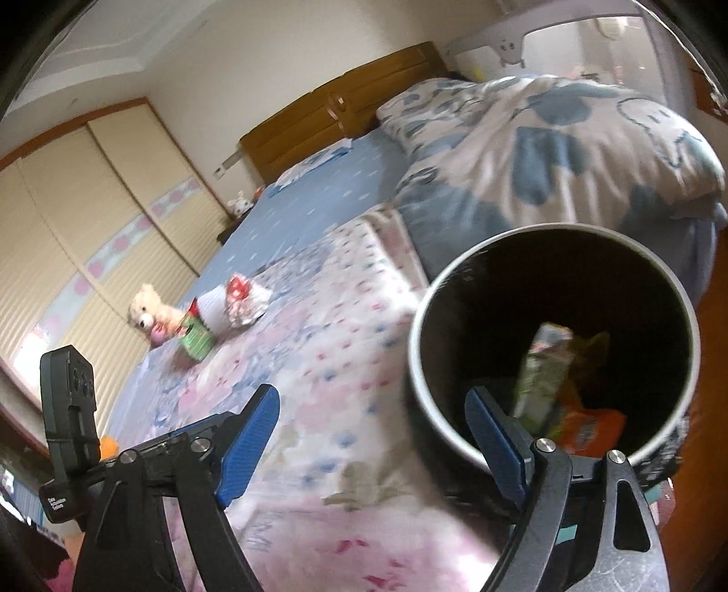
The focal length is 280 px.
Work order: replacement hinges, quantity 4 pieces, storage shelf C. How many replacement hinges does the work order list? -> The work order lists 4 pieces.
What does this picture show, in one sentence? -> It shows a tilted view of a bedroom, with a gripper in front of a bed and a dark round bin with some wrappers inside.
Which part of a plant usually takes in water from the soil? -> The roots usually take in water from the soil.
Which is nearer in depth, the surface at (306, 441) or the surface at (496, 317)? -> the surface at (306, 441)
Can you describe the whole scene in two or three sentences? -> A bedroom is seen at a tilt, with a wooden headboard, blue bedding and a rumpled patterned quilt on the bed. A floral cloth covers the near part of the bed, with a teddy bear and a few other items at its far side, and cream sliding doors stand on the left. In the foreground, dark gripper fingers with blue pads are open near a black bin with a pale rim that has wrappers in it.
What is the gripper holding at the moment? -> Nothing
At what distance from the camera does the surface at (204, 181) appear (mm)? -> 2164 mm
From where the camera stands, is the bin at (485, 318) or the surface at (448, 472) closer? -> the surface at (448, 472)
Compute the norm of the vector from the surface at (306, 441) to the surface at (435, 199). I need it in mm. -> 304 mm
